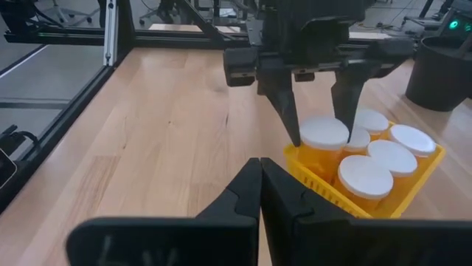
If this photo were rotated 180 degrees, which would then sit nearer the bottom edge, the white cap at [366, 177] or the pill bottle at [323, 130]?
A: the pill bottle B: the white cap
A
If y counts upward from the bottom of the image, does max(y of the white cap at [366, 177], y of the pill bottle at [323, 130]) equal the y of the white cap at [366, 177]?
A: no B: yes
A
